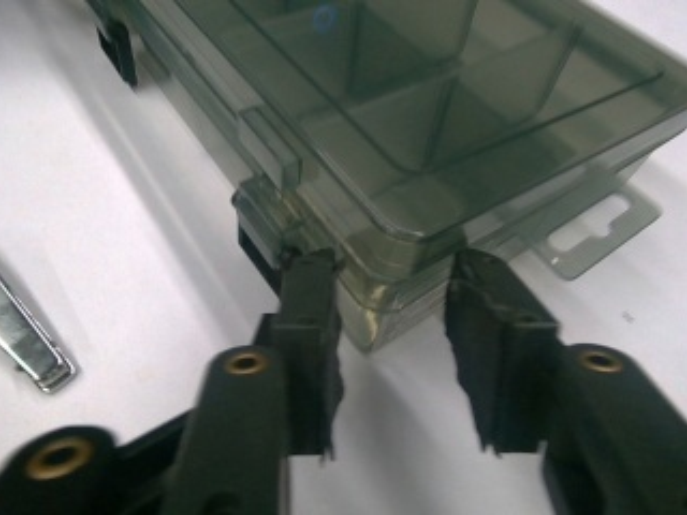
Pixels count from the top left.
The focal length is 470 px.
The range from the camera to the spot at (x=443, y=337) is 13.7cm.
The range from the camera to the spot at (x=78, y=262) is 14.3cm.
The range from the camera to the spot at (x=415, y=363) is 13.2cm.
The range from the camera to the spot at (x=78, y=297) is 13.7cm.
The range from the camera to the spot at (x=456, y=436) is 12.2cm.
